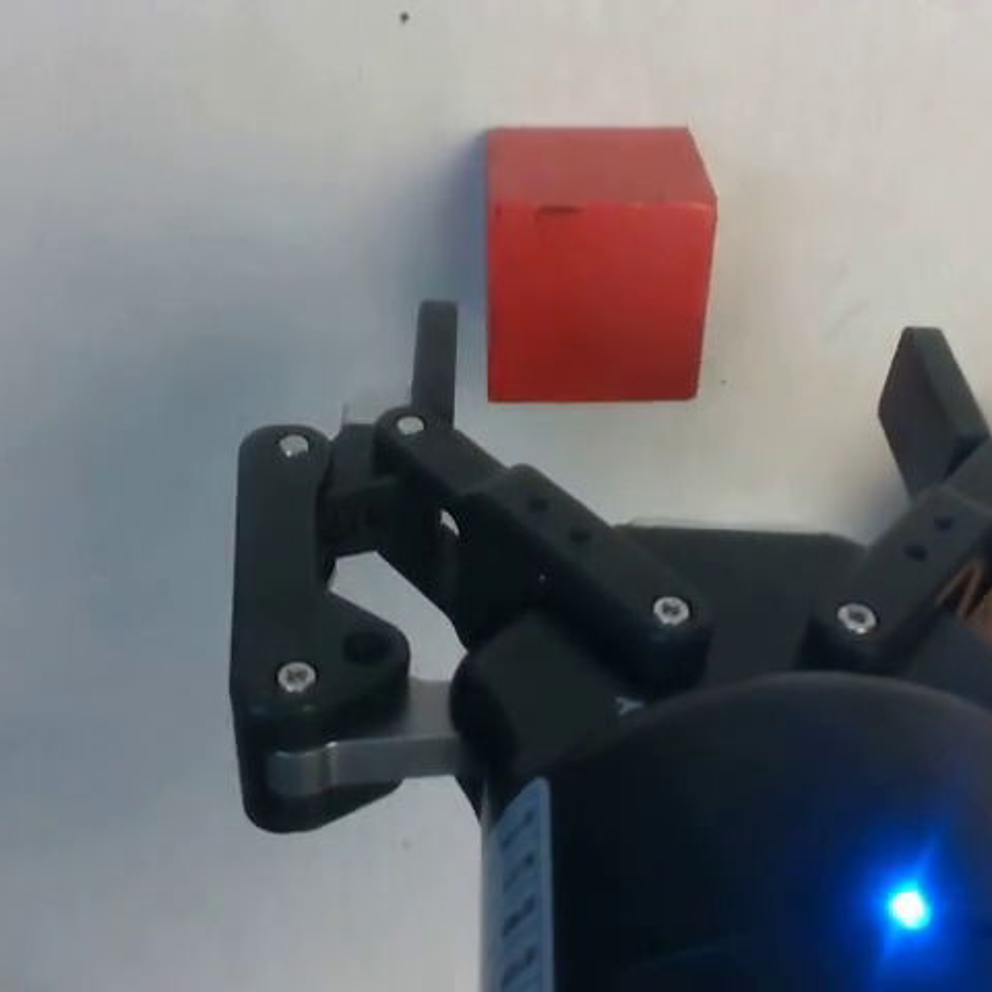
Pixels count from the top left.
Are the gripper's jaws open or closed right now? Open
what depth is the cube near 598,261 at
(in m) 0.277 m.
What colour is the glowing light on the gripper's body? Bright blue
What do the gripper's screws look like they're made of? They look like they're made of shiny silver metal.
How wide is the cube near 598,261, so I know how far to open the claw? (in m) 0.049 m.
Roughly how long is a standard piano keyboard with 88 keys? A standard 88-key piano keyboard is about 1.2 metres long.
